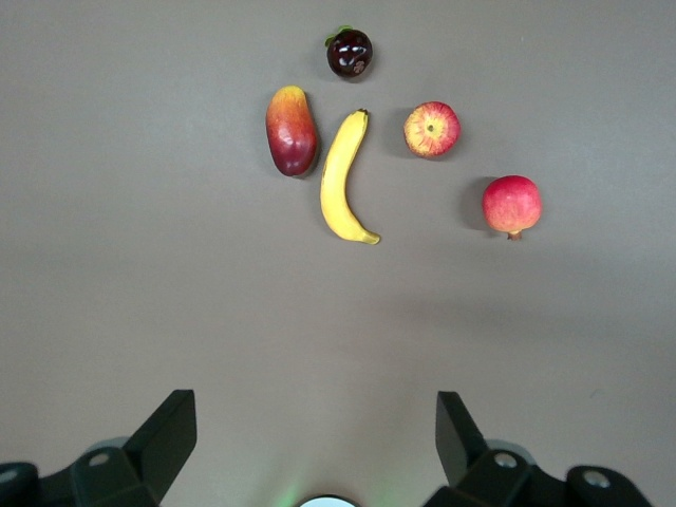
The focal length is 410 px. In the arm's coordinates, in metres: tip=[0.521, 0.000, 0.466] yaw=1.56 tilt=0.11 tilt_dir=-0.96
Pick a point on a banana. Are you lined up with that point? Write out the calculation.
Banana: at (341, 221)
Spot straight below the gripper: (361, 252)
Error right in the picture ≈ -0.027 m
Error up in the picture ≈ 0.051 m
Picture right, in the arm's axes = (cos(yaw), sin(yaw)) = (cos(1.56), sin(1.56)) = (0.011, 1.000)
Picture up, in the arm's axes = (-sin(yaw), cos(yaw)) = (-1.000, 0.011)
Move = error right × picture right + error up × picture up = -0.027 × (0.011, 1.000) + 0.051 × (-1.000, 0.011) = (-0.051, -0.026) m
New position = tip + move = (0.521, 0.000) + (-0.051, -0.026) = (0.470, -0.026) m
Distance to move = √((-0.051)² + (-0.026)²) = 0.057 m
Lined up (within 0.02 m)? 0.057 ≥ 0.02, so no
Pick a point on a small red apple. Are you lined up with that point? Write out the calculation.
Small red apple: at (433, 124)
Spot straight below the gripper: (361, 252)
Error right in the picture ≈ 0.097 m
Error up in the picture ≈ 0.176 m
Picture right, in the arm's axes = (cos(yaw), sin(yaw)) = (cos(1.56), sin(1.56)) = (0.011, 1.000)
Picture up, in the arm's axes = (-sin(yaw), cos(yaw)) = (-1.000, 0.011)
Move = error right × picture right + error up × picture up = 0.097 × (0.011, 1.000) + 0.176 × (-1.000, 0.011) = (-0.175, 0.099) m
New position = tip + move = (0.521, 0.000) + (-0.175, 0.099) = (0.346, 0.099) m
Distance to move = √((-0.175)² + 0.099²) = 0.201 m
Lined up (within 0.02 m)? 0.201 ≥ 0.02, so no
